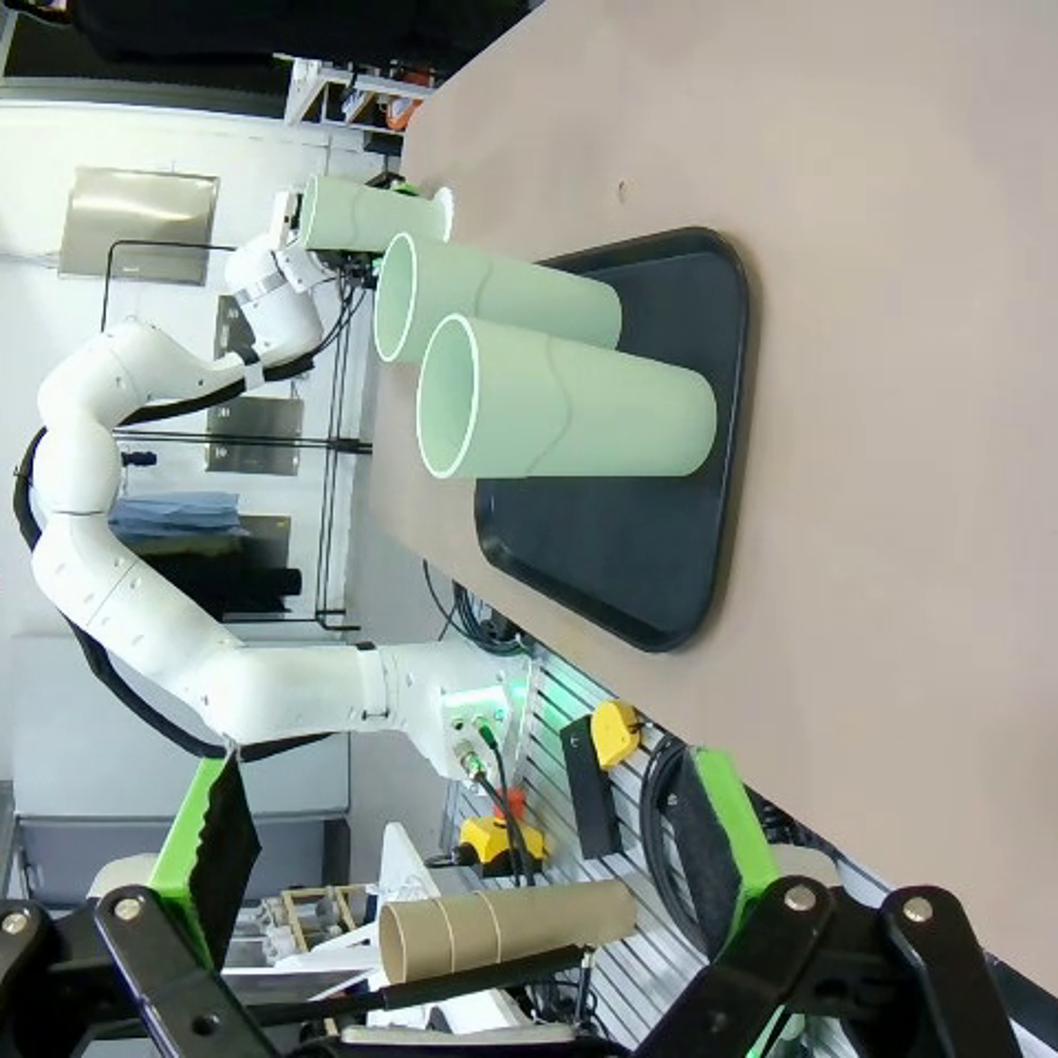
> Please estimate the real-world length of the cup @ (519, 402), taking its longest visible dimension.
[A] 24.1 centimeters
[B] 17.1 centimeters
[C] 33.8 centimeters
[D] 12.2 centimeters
B
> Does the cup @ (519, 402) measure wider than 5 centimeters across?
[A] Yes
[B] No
A
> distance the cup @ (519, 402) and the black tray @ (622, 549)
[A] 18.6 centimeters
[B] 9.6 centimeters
A
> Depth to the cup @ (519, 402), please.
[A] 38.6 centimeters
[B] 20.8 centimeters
A
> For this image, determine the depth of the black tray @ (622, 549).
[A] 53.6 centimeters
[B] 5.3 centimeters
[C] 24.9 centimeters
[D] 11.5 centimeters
A
